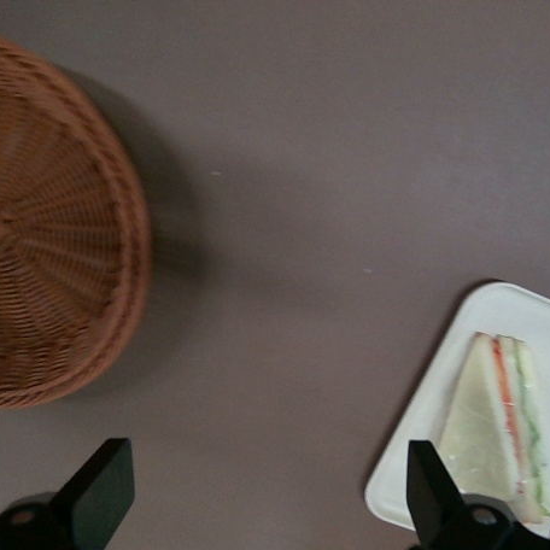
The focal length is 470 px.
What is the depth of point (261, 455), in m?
0.46
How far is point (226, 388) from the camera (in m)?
0.44
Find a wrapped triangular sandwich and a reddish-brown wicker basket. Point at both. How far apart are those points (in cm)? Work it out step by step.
Wrapped triangular sandwich: at (497, 423), depth ≈ 40.3 cm
Reddish-brown wicker basket: at (5, 229), depth ≈ 39.0 cm
Gap across the image ≈ 45.0 cm
Depth gap = 40.3 - 39.0 = 1.3 cm
Distance = √(gap across the image² + depth gap²) = √(45.0² + 1.3²) = 45.0 cm
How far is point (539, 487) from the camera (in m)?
0.39
